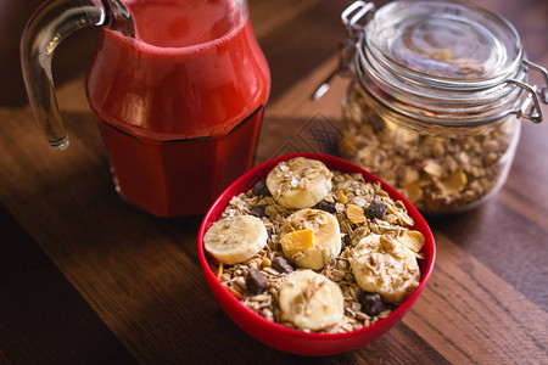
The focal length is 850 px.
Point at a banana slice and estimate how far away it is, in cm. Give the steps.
Position in the image: (385, 268)
Endpoints: (357, 245), (412, 291)
Span in the image = √((412 - 357)² + (291 - 245)²) = 72 px
Physical span ≈ 3.6 cm
Depth = focal length × physical span / span in the image = 850 × 3.6 / 72 = 42.5 cm
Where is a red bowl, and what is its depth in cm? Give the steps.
Position in the image: (292, 335)
Endpoints: (197, 240), (412, 303)
Span in the image = √((412 - 197)² + (303 - 240)²) = 224 px
Physical span ≈ 10.9 cm
Depth = focal length × physical span / span in the image = 850 × 10.9 / 224 = 41.4 cm
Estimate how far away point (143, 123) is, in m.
0.47
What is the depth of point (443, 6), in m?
0.55
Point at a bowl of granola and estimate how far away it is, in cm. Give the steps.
Position in the image: (314, 254)
Endpoints: (197, 240), (431, 269)
Span in the image = √((431 - 197)² + (269 - 240)²) = 236 px
Physical span ≈ 12.1 cm
Depth = focal length × physical span / span in the image = 850 × 12.1 / 236 = 43.6 cm
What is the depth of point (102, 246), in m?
0.51
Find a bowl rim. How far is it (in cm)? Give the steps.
Position in the image: (341, 167)
Endpoints: (207, 213), (431, 267)
Span in the image = √((431 - 207)² + (267 - 213)²) = 230 px
Physical span ≈ 12.8 cm
Depth = focal length × physical span / span in the image = 850 × 12.8 / 230 = 47.3 cm
